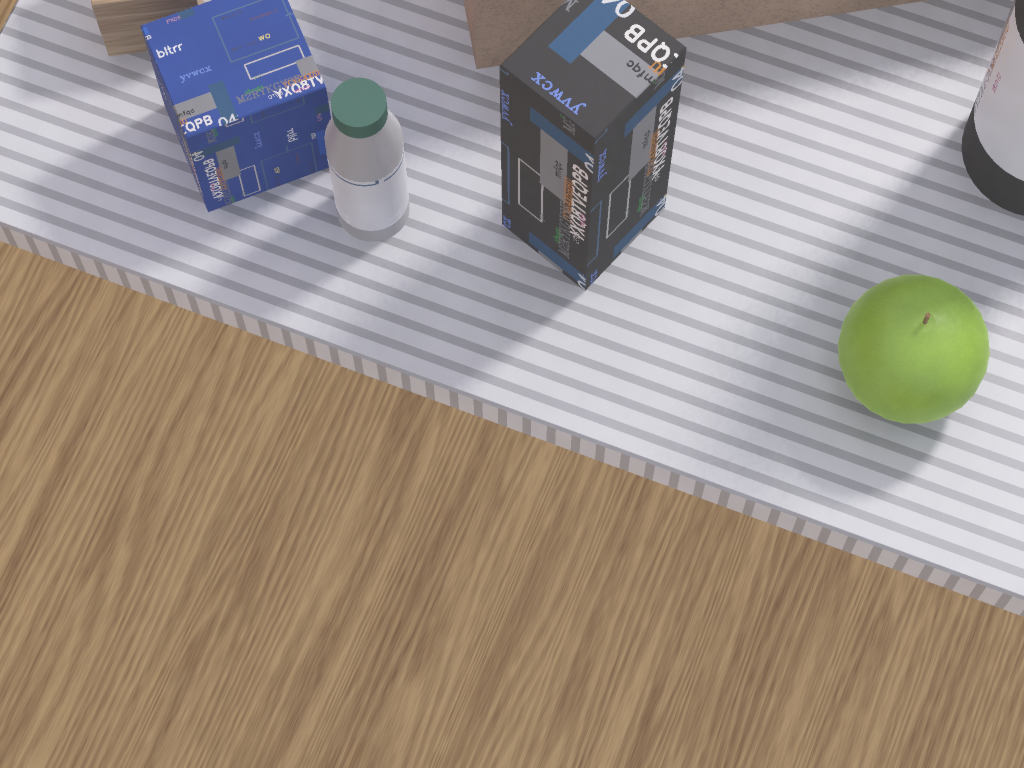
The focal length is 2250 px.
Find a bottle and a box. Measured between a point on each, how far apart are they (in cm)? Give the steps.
Bottle: at (366, 162), depth ≈ 122.9 cm
Box: at (240, 95), depth ≈ 124.6 cm
Offset in the image plane ≈ 8.1 cm
Depth offset = 124.6 − 122.9 = 1.7 cm
Distance = √(offset in the image plane² + depth offset²) = √(8.1² + 1.7²) = 8.3 cm
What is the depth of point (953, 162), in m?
1.336
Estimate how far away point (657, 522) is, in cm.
211.3
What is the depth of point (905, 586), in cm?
209.0
